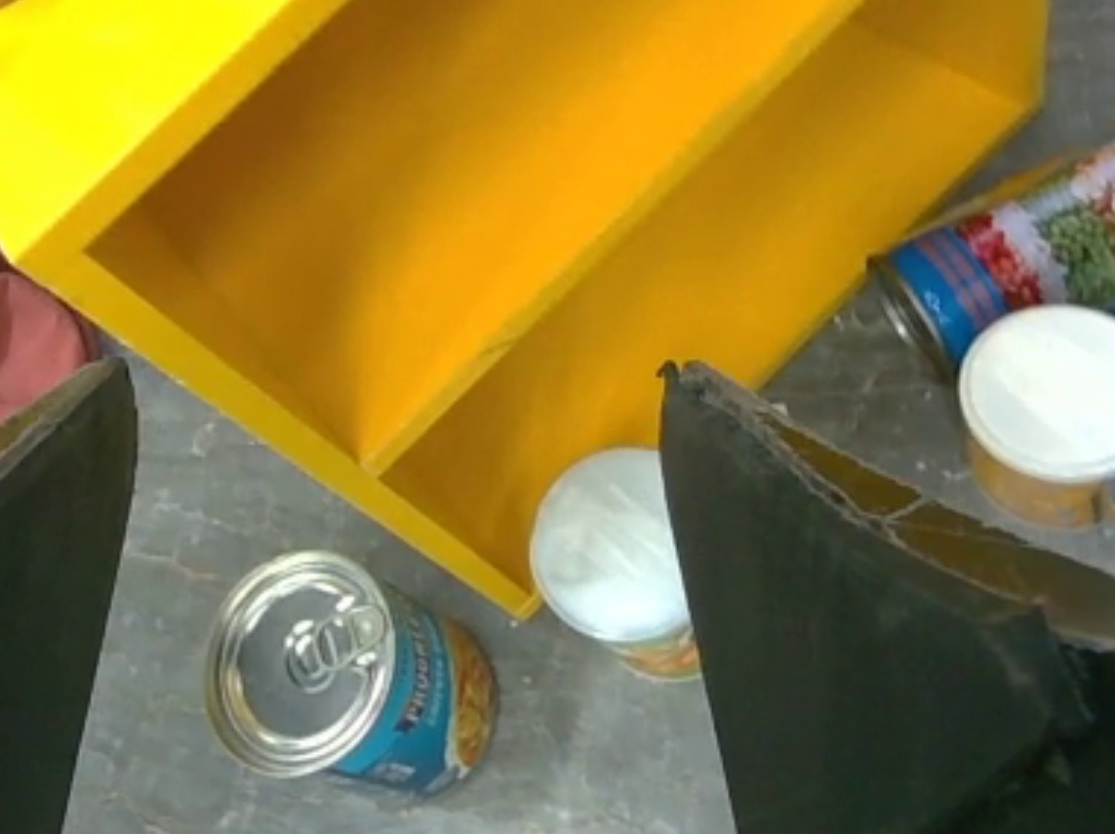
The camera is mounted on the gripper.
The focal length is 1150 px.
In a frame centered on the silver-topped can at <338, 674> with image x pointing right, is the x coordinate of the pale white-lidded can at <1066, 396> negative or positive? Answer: positive
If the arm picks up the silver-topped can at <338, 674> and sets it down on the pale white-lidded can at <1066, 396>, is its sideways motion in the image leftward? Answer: no
